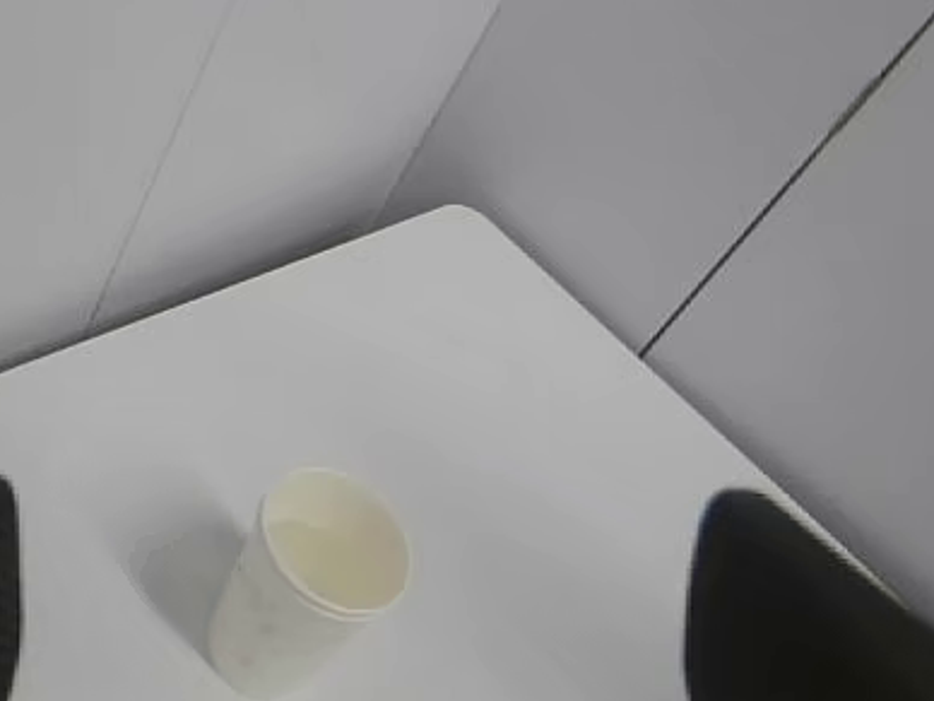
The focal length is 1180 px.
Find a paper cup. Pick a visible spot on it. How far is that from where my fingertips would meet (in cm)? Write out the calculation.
Where the fingertips would meet: pixel (369, 534), depth ≈ 12.0 cm
Paper cup: pixel (323, 564), depth ≈ 55.3 cm
Ahead = object depth - fingertip depth = 55.3 - 12.0 = 43.3 cm
Right of the fingertips ≈ -1.3 cm
Down from the fingertips ≈ 12.8 cm
Total distance = sqrt(ahead^2 + right^2 + down^2) = sqrt(43.3^2 + (-1.3)^2 + 12.8^2) = 45.2 cm
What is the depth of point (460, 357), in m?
0.831
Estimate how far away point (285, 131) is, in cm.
76.2
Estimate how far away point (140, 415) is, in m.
0.659
